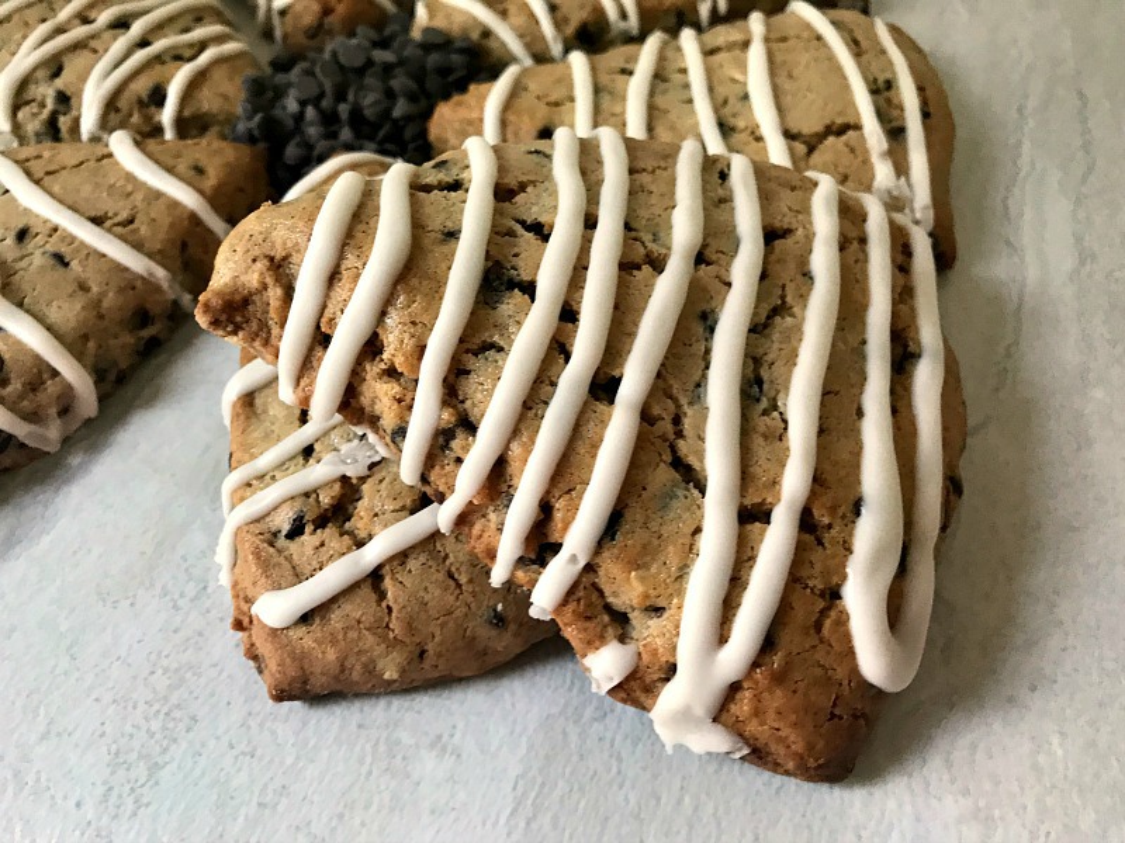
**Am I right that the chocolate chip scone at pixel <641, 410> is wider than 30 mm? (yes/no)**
Yes

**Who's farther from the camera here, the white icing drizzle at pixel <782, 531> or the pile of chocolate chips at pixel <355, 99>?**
My answer is the pile of chocolate chips.

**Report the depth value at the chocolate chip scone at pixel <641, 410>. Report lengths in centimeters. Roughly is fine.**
Somewhere near 18 cm.

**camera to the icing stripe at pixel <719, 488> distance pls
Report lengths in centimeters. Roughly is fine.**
Somewhere near 18 cm.

